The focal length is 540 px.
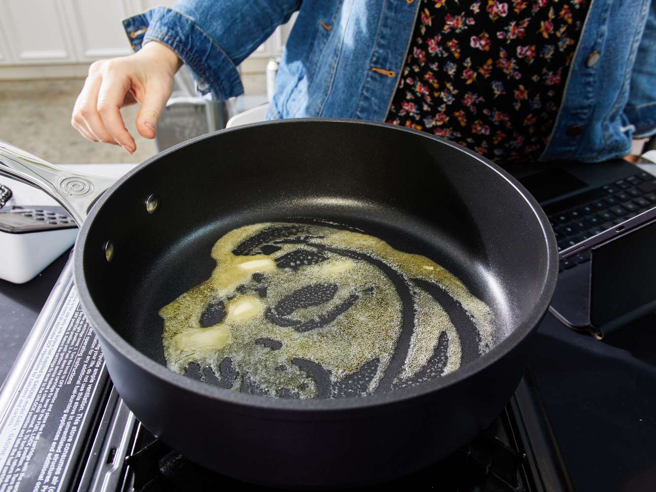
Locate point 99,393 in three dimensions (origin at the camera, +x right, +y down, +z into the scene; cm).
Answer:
(-20, 13, 46)

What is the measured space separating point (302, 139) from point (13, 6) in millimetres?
2441

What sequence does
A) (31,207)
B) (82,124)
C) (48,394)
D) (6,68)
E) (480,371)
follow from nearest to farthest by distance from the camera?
(480,371)
(48,394)
(82,124)
(31,207)
(6,68)

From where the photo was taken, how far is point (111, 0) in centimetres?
240

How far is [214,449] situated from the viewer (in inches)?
13.3

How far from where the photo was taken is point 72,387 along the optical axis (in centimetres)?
47

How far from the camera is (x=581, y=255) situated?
66 cm

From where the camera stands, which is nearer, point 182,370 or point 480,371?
point 480,371

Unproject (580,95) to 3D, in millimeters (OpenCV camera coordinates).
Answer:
(368, -220, 792)

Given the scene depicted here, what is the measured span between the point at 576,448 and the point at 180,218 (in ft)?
1.54

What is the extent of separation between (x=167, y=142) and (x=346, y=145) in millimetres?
829

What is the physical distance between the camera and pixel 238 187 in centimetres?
67

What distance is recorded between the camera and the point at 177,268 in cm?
61

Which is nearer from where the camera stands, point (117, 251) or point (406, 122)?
point (117, 251)

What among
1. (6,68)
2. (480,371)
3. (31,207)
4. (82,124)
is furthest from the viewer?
(6,68)

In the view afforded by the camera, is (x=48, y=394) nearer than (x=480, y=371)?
No

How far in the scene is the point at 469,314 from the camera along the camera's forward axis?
546mm

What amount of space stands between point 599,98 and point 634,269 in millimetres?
364

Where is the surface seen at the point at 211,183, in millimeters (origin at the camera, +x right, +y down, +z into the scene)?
(-139, -75, 647)

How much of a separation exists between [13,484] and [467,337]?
393mm

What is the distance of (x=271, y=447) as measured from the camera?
32cm

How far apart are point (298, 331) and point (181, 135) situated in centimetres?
97

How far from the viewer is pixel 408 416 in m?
0.31
